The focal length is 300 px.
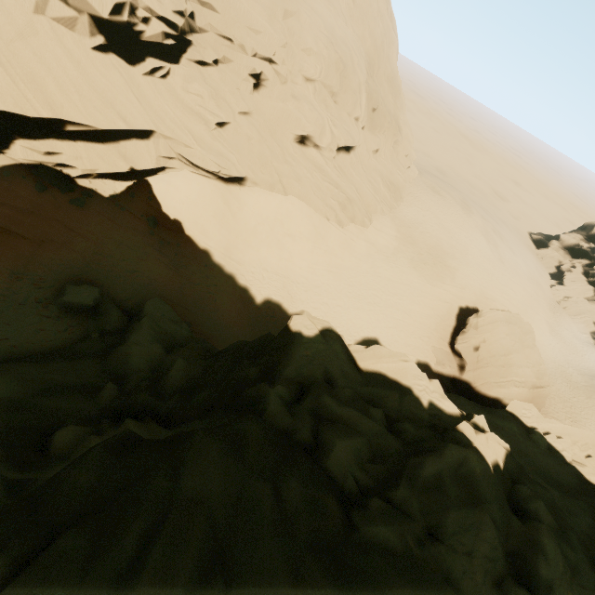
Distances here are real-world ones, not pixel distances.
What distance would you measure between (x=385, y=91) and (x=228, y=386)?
3441 cm

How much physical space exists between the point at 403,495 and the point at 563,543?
170 inches

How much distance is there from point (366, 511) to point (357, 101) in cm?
2880

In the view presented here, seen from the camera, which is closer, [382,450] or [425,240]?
[382,450]

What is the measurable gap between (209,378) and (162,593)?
712 centimetres

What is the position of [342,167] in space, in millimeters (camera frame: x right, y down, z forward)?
(4301, -12370, 28375)

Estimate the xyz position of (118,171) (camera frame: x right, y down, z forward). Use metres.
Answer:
(-10.51, -7.40, 17.47)

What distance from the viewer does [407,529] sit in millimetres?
5586

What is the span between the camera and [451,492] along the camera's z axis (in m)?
6.27

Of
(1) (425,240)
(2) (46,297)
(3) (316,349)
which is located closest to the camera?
(3) (316,349)

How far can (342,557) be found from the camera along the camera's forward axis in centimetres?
435

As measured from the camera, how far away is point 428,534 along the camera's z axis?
19.4 ft

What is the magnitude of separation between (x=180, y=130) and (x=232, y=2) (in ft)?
25.4

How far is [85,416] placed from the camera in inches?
388

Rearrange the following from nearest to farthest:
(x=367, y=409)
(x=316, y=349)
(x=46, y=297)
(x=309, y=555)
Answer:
(x=309, y=555), (x=367, y=409), (x=316, y=349), (x=46, y=297)

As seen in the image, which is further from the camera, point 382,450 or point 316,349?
point 316,349

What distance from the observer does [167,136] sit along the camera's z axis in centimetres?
1820

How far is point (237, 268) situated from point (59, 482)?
19.5 meters

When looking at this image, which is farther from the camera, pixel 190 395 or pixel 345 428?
pixel 190 395

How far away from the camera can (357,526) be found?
5176 millimetres

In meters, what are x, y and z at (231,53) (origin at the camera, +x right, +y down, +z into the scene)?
(-4.18, -15.56, 18.97)

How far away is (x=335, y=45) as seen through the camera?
72.4ft

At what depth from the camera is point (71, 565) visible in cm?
292
